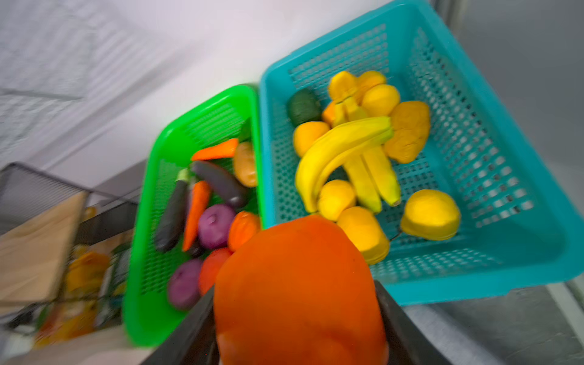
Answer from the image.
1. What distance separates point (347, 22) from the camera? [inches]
12.4 inches.
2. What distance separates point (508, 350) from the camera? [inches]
8.1 inches.
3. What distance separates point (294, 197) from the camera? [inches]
11.8 inches.
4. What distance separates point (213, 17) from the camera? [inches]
11.6 inches.
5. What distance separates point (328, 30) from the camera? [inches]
13.3 inches.
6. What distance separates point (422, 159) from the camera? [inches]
11.9 inches.
